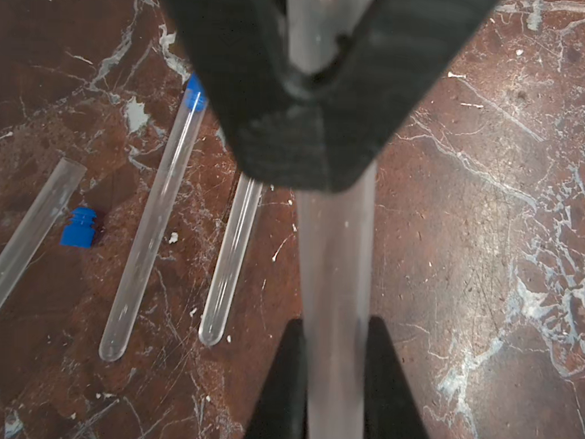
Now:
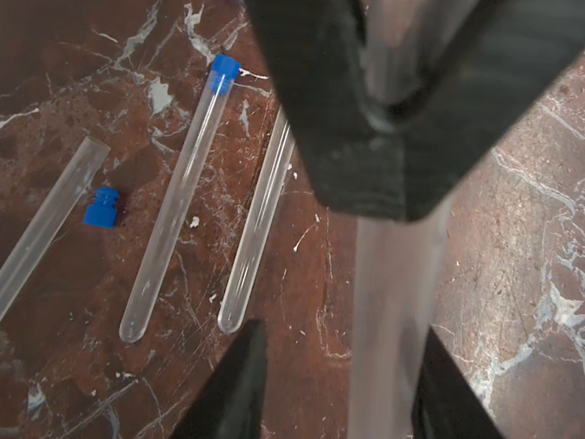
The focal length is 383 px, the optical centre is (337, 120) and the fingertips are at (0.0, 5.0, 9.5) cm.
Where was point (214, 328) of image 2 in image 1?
[195, 342]
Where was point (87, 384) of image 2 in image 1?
[66, 407]
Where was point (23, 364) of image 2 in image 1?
out of view
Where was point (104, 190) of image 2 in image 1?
[81, 210]
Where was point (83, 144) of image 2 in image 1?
[58, 166]
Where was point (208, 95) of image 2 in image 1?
[184, 112]
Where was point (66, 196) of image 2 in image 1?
[42, 219]
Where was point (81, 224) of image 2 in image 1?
[58, 246]
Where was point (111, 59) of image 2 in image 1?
[86, 81]
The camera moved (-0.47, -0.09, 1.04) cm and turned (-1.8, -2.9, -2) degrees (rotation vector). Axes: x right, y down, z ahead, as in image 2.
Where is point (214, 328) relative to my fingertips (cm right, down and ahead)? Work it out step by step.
In image 1: (195, 342)
Lens distortion: small, but non-square pixels can throw off triangulation
Depth ≈ 22.0 cm
Right of the camera ≈ -7.1 cm
Down from the camera ≈ 11.2 cm
Offset = (right, down, depth) - fingertips = (-7.1, 11.2, 22.0) - (0.0, 5.0, 9.5) = (-7.1, 6.2, 12.5) cm
Between the fingers? no
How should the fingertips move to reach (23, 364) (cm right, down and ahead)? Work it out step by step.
In image 1: out of view, so can't triangulate
Depth ≈ 21.7 cm
Right of the camera ≈ -17.9 cm
Down from the camera ≈ 13.0 cm
Offset = (right, down, depth) - fingertips = (-17.9, 13.0, 21.7) - (0.0, 5.0, 9.5) = (-17.9, 8.0, 12.2) cm
Between the fingers? no
